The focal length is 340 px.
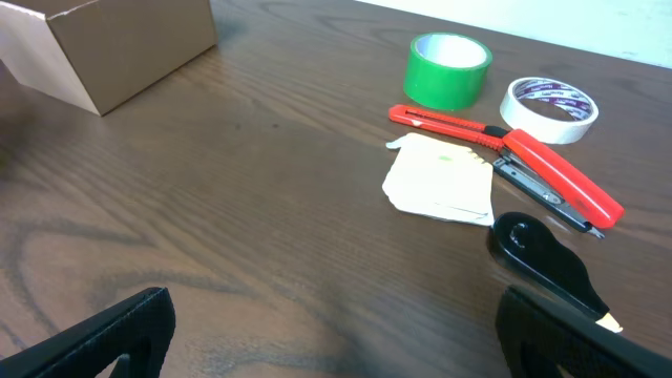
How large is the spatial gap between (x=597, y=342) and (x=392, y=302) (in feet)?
0.573

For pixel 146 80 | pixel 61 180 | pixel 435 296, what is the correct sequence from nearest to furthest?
pixel 435 296 < pixel 61 180 < pixel 146 80

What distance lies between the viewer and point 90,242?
25.1 centimetres

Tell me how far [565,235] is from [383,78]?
10.22 inches

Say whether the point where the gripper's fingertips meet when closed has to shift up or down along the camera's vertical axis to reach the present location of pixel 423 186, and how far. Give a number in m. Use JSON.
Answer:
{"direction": "up", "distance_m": 0.036}

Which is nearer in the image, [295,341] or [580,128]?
[295,341]

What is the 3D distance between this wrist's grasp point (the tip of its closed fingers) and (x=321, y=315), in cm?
13.5

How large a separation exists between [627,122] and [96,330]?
49.6cm

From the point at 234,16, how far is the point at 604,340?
590 millimetres

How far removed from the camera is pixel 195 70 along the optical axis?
417 mm

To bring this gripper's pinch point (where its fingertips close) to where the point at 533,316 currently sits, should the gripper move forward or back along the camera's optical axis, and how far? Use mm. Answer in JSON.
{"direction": "back", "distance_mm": 17}

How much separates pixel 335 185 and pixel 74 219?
0.209 meters

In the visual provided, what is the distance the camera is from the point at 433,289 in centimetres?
23.5

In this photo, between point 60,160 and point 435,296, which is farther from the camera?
point 60,160

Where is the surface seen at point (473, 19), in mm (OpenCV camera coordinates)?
(224, -269, 540)

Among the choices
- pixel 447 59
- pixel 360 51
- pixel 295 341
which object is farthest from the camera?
pixel 360 51

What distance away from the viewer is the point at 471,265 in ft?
0.817

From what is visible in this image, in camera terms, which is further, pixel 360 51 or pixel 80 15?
pixel 360 51

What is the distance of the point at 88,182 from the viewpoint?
290 mm

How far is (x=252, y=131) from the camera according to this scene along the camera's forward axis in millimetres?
342

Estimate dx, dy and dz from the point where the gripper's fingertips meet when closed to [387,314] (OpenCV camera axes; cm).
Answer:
(3.6, 4.8, 12.8)

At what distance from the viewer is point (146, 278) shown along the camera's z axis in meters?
0.233

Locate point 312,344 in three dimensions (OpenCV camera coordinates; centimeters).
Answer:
(-1.3, 9.6, 20.8)

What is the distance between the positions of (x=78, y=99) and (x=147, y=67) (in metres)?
0.076

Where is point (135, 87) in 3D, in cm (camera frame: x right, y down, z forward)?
(-21.7, -11.0, 37.3)

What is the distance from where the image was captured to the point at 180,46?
0.404 m

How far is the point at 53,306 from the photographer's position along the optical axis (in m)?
0.218
